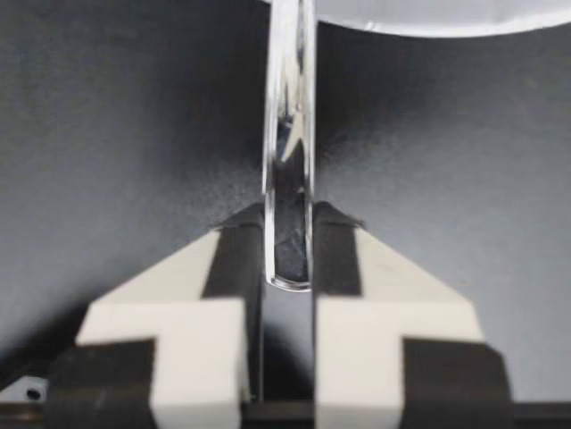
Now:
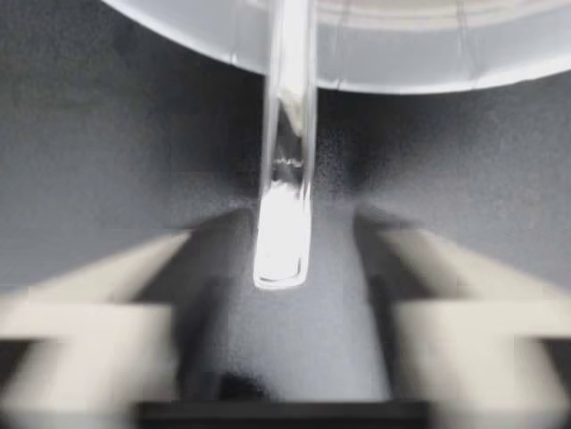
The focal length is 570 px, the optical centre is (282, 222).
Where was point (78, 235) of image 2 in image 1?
[120, 169]
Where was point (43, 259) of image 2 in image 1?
[83, 195]
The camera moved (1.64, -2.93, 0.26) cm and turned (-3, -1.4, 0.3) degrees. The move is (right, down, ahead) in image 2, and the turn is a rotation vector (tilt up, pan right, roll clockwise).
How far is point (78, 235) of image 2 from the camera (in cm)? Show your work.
In image 1: (120, 169)
Lens distortion: small
Without the rotation = (120, 169) rotated by (3, 1.4, -0.3) degrees = (134, 140)
Disparity in y = 140 - 235 = -95 px
Pixels from centre = 140 - 222 = -82 px
Depth = (focal length · move down - pixels from centre · move ahead) / disparity = (570 · (-2.93) - (-82) · 0.26) / (-95) = (-1670.1 - (-21.32)) / (-95) = -1648.78 / (-95) = 17.4 cm
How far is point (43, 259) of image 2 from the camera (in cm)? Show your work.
In image 1: (83, 195)
Lens distortion: small
Without the rotation = (83, 195) rotated by (3, 1.4, -0.3) degrees = (98, 166)
Disparity in y = 166 - 259 = -93 px
Pixels from centre = 166 - 222 = -56 px
Depth = (focal length · move down - pixels from centre · move ahead) / disparity = (570 · (-2.93) - (-56) · 0.26) / (-93) = (-1670.1 - (-14.56)) / (-93) = -1655.54 / (-93) = 17.8 cm
